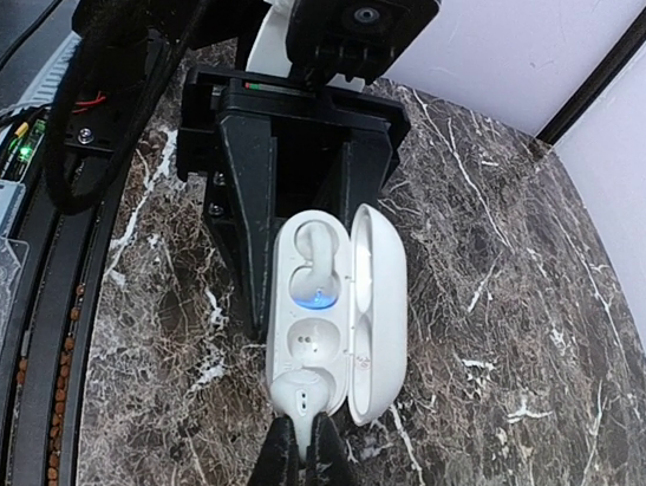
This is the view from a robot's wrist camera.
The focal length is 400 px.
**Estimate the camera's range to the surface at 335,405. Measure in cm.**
Its depth is about 10.9 centimetres.

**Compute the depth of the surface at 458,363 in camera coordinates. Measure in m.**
I'd estimate 0.334 metres.

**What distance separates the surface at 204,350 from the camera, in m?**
Estimated at 0.258 metres.

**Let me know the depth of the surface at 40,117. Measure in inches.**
I'd say 11.7 inches.

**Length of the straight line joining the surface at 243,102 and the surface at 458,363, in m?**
Estimated: 0.289 metres.

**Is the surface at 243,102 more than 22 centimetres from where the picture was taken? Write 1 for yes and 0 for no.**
0

